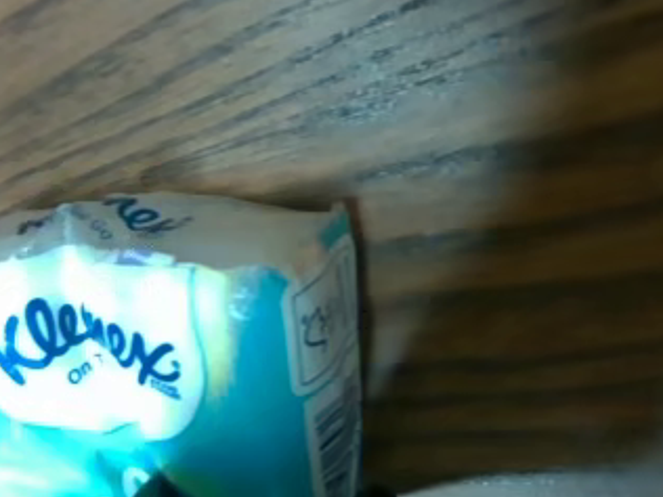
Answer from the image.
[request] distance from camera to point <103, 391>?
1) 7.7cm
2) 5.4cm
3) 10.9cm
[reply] 1) 7.7cm
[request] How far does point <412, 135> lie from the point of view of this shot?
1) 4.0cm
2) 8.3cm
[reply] 2) 8.3cm
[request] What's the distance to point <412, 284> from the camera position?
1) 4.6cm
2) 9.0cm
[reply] 2) 9.0cm
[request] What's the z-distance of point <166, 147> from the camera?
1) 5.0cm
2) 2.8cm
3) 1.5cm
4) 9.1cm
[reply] 4) 9.1cm
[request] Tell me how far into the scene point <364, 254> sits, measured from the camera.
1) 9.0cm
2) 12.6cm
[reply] 1) 9.0cm
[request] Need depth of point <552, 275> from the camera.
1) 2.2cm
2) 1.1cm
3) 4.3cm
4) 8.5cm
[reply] 4) 8.5cm
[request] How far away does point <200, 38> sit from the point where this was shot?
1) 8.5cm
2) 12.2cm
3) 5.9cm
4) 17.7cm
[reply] 1) 8.5cm
